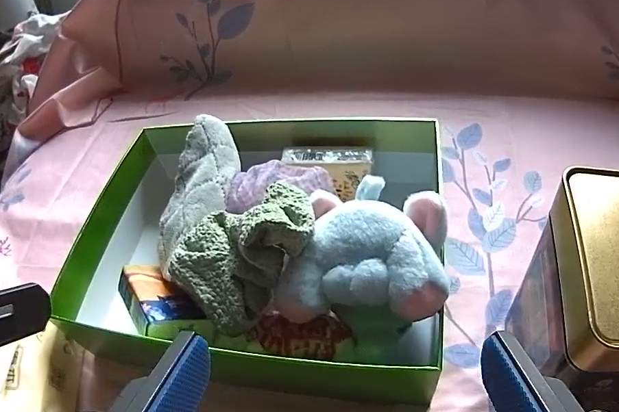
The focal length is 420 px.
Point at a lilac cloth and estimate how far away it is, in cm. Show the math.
Position in the image: (249, 185)
Opposite edges: (227, 193), (325, 170)
Size in the image = sqrt((325 - 227)^2 + (193 - 170)^2) = 101 px
Physical size ≈ 7.3 cm
Depth = focal length * physical size / size in the image = 420 * 7.3 / 101 = 30.4 cm
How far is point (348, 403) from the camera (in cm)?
26.2
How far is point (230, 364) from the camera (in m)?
0.232
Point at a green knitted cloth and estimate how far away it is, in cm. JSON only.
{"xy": [230, 260], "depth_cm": 23.4}
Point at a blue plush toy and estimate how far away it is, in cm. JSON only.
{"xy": [371, 253], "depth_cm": 22.1}
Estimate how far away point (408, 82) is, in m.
0.495
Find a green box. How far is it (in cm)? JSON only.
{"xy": [119, 235], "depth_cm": 33.7}
